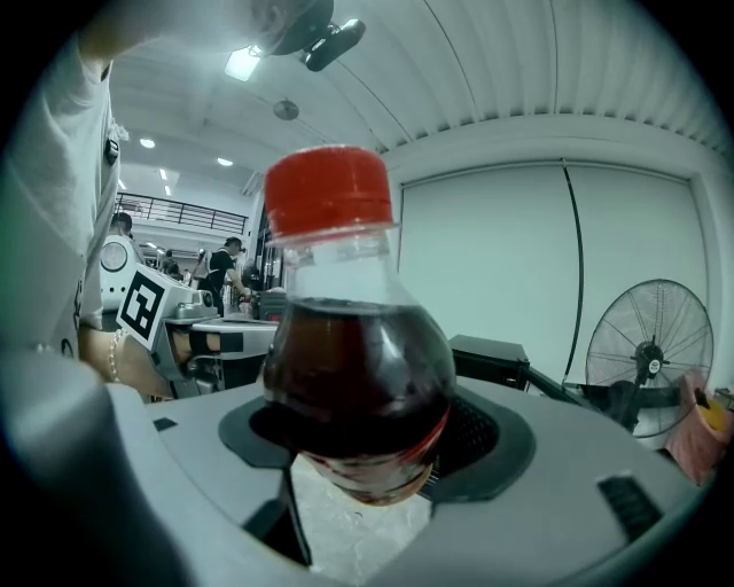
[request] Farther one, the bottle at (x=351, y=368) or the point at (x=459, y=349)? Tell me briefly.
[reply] Probably the point at (x=459, y=349).
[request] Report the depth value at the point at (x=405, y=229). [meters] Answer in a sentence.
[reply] I'd estimate 1.87 m.
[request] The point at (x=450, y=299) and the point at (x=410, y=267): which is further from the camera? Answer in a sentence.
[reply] The point at (x=410, y=267) is the farther one.
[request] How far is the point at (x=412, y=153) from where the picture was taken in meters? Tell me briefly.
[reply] 1.49 m, roughly.
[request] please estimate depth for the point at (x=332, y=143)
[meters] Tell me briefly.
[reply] Close to 1.60 m.
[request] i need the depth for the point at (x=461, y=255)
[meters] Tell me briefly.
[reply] Close to 1.49 m.
